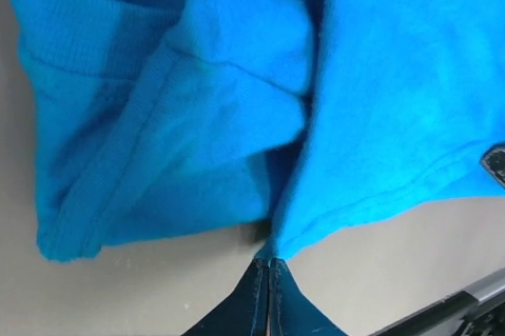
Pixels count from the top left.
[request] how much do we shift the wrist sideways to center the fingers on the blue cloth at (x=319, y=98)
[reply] Right: 1.4 cm.
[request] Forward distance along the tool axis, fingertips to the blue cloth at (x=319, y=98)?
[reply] 1.5 cm.
